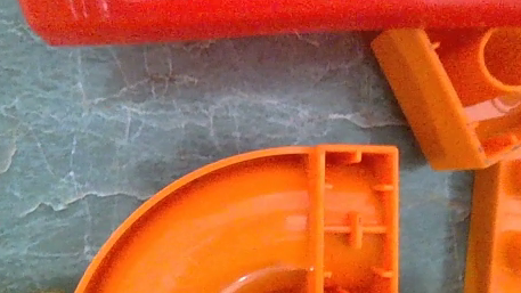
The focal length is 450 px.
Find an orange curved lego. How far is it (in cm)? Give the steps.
Pixel: (266, 234)
Endpoints: (76, 291), (397, 291)
Size in pixels = 397 - 76 = 321 px
Physical size ~ 5.7 cm
Distance = focal length * physical size / size in pixels = 450 * 5.7 / 321 = 8.0 cm
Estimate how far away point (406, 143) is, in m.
0.10
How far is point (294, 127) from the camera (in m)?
0.10
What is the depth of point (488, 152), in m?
0.08
